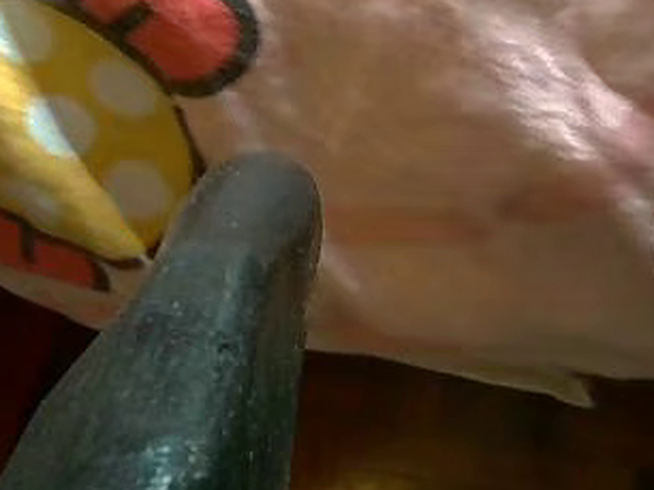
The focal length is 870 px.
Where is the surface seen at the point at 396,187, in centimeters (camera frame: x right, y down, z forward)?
(1.3, -1.1, 15.9)

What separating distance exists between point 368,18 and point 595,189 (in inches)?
1.92

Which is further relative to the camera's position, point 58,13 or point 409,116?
point 58,13

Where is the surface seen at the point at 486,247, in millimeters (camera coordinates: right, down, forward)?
(30, 0, 158)

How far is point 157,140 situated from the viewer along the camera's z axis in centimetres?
18.2

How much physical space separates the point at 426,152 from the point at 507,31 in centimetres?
2.7

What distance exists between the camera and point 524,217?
5.93 inches

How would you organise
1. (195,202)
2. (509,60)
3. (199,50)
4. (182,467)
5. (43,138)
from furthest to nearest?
(43,138)
(199,50)
(509,60)
(195,202)
(182,467)

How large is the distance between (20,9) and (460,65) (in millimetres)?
89

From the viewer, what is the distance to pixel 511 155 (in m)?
0.14

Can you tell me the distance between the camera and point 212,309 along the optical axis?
0.07 m

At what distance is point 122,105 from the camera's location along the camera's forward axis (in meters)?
0.18

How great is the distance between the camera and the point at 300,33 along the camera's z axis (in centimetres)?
15.3

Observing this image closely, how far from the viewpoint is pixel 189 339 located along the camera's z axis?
65 millimetres

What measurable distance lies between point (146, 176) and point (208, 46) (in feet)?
0.12

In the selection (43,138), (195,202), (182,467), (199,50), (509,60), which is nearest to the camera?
(182,467)

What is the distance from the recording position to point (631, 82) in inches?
5.17

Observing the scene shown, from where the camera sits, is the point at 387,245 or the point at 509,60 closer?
the point at 509,60

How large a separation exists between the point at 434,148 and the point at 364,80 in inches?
0.69

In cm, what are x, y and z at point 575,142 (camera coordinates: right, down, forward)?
(4.1, -1.7, 13.9)

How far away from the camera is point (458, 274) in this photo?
0.544 ft

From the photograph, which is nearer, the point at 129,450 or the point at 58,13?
the point at 129,450

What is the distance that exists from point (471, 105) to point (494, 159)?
0.41 inches
